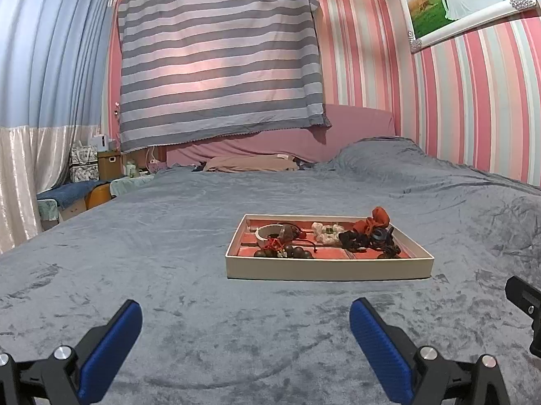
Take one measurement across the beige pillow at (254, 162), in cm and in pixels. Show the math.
True span ≈ 68.3 cm
Edge pixels: (205, 164), (297, 162)
Apparent span = √((297 - 205)² + (164 - 162)²) = 92 px
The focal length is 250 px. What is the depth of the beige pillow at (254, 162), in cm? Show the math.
Distance from the camera = focal length × true span / apparent span = 250 × 68.3 / 92 = 185.6 cm
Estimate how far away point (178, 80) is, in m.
1.797
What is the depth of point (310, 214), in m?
0.676
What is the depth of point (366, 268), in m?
0.331
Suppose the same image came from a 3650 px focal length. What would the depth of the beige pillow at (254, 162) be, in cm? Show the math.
Distance from the camera = focal length × true span / apparent span = 3650 × 68.3 / 92 = 2709.7 cm
